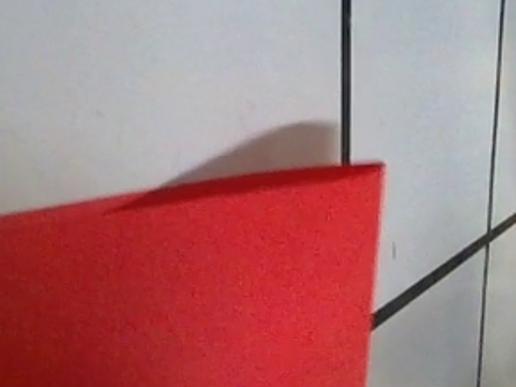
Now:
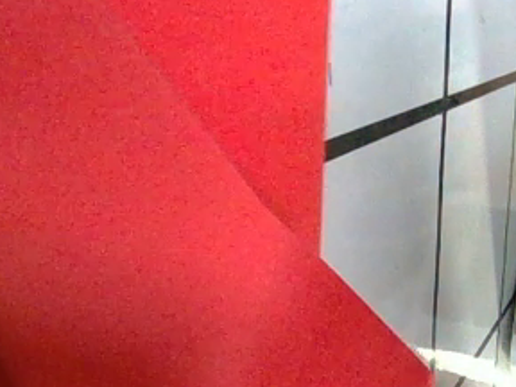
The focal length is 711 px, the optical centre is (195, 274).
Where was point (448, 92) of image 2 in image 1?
[491, 225]
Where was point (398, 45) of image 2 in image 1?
[450, 200]
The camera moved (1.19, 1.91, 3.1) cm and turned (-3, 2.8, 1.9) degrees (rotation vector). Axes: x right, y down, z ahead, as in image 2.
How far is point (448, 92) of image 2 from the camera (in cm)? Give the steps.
In image 1: (491, 225)
Lens distortion: small
Without the rotation = (491, 225) rotated by (3, -2.8, -1.9) degrees = (450, 180)
Disparity in y = 180 - 92 = 88 px
Pixels from centre = 180 - 274 = -94 px
Depth = (focal length · move down - pixels from centre · move ahead) / disparity = (711 · 1.91 - (-94) · 3.1) / 88 = (1358.01 - (-291.4)) / 88 = 1649.41 / 88 = 18.7 cm
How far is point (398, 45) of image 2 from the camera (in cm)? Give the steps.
In image 1: (450, 200)
Lens distortion: small
Without the rotation = (450, 200) rotated by (3, -2.8, -1.9) degrees = (410, 156)
Disparity in y = 156 - 45 = 111 px
Pixels from centre = 156 - 274 = -118 px
Depth = (focal length · move down - pixels from centre · move ahead) / disparity = (711 · 1.91 - (-118) · 3.1) / 111 = (1358.01 - (-365.8)) / 111 = 1723.81 / 111 = 15.5 cm
